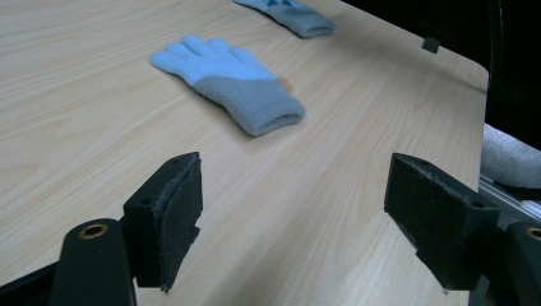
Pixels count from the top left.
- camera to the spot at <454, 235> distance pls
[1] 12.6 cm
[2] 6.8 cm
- [2]
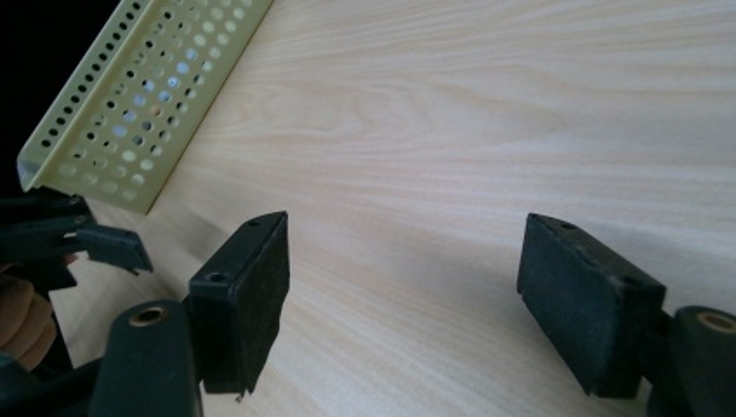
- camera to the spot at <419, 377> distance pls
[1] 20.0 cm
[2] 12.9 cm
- [2]
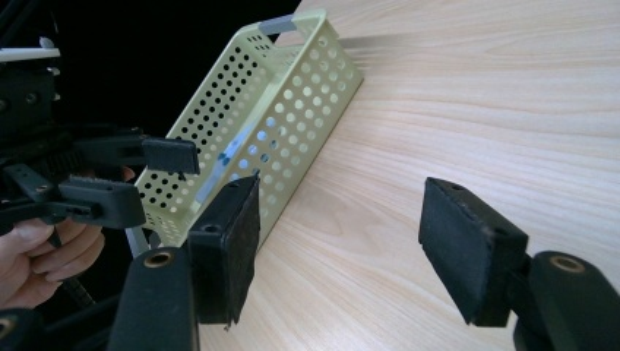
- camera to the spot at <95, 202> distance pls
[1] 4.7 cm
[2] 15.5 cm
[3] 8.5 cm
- [2]
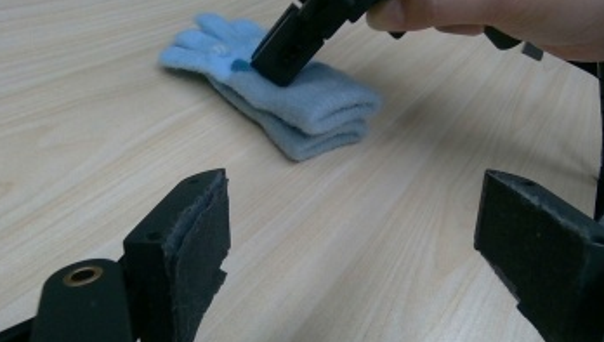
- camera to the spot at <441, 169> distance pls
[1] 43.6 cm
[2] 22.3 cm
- [2]
